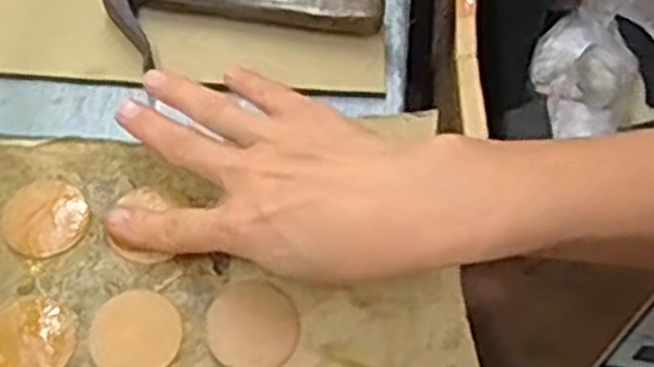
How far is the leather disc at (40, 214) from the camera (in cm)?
46.0
